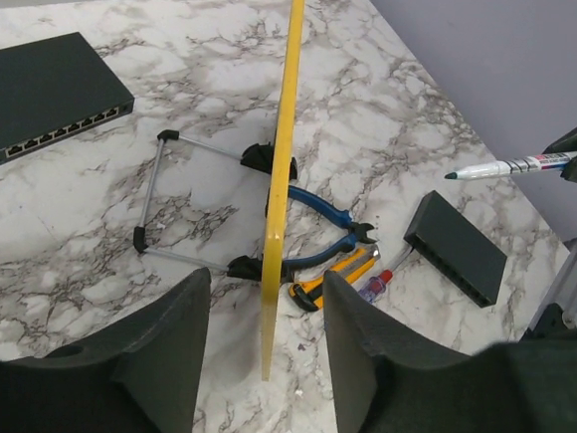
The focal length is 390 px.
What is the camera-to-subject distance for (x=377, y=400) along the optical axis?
0.063 m

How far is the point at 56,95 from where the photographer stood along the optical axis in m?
0.389

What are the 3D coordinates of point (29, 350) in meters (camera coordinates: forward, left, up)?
(0.306, 0.210, -0.109)

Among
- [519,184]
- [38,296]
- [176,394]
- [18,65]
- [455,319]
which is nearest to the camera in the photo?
[176,394]

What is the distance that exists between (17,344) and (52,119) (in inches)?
8.27

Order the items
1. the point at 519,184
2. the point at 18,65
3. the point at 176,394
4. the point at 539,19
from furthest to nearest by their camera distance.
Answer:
the point at 519,184 → the point at 539,19 → the point at 18,65 → the point at 176,394

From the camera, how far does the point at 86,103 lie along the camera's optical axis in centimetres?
40.0

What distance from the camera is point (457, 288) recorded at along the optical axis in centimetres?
56.2

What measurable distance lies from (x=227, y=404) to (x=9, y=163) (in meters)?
0.305

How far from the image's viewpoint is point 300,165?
1.733 ft

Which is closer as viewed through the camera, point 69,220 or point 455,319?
point 69,220

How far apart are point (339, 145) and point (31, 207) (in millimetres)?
398

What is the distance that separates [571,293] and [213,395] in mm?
664

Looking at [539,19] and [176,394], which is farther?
[539,19]

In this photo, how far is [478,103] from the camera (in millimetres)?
790

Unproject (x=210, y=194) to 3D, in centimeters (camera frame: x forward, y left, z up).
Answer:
(44.6, 8.9, 2.5)

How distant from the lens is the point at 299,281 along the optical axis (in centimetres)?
44.6

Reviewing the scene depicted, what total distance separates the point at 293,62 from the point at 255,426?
325mm

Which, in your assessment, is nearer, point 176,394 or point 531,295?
point 176,394

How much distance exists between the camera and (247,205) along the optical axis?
0.462 m

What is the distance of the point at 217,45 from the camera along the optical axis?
0.559m

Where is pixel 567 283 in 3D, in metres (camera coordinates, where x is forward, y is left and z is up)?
(0.697, -0.503, -0.120)

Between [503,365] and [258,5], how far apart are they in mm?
708
